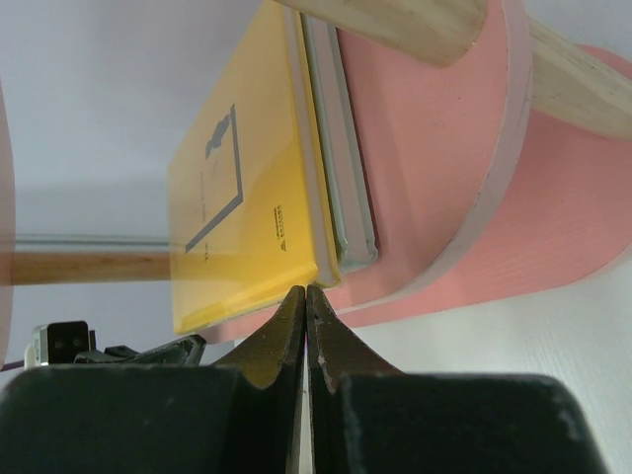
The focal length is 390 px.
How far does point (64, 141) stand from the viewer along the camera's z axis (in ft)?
1.57

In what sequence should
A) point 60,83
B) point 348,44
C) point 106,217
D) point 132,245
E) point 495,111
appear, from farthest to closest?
point 132,245 → point 106,217 → point 60,83 → point 348,44 → point 495,111

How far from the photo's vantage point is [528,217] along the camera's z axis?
0.917ft

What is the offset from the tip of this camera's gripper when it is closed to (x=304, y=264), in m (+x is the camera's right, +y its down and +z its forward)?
(-0.001, -0.011, 0.007)

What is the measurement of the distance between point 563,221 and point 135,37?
1.308 feet

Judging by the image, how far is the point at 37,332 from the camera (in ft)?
1.18

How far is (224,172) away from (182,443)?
0.21m

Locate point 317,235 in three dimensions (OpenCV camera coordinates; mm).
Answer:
(1, -2, 155)

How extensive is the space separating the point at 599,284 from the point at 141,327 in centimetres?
77.8

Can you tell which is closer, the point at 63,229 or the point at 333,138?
the point at 333,138

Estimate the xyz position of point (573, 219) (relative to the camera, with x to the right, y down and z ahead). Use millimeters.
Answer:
(172, -14, 255)

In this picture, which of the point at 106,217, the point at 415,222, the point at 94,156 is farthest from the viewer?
the point at 106,217

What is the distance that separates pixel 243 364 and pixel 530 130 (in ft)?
0.94

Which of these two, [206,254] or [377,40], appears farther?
[206,254]

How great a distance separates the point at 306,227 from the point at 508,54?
0.299ft

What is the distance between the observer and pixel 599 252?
9.55 inches

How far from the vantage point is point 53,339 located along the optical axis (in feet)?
1.17

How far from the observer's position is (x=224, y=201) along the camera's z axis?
0.751 ft

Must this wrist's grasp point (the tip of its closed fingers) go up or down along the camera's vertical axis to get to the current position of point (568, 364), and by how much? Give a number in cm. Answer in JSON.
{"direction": "down", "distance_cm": 7.1}

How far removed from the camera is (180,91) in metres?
0.44

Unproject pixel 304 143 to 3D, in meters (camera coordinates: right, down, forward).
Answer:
(-0.005, -0.041, 0.165)

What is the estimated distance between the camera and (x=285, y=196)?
0.560 ft

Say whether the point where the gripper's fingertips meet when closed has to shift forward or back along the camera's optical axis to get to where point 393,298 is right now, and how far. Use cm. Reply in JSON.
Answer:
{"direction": "forward", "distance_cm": 2.6}

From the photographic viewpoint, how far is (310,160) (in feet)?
0.54

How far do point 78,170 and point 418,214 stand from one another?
0.55 metres

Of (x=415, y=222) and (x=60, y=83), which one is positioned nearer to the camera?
(x=415, y=222)

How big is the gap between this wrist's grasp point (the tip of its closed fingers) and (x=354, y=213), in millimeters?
41
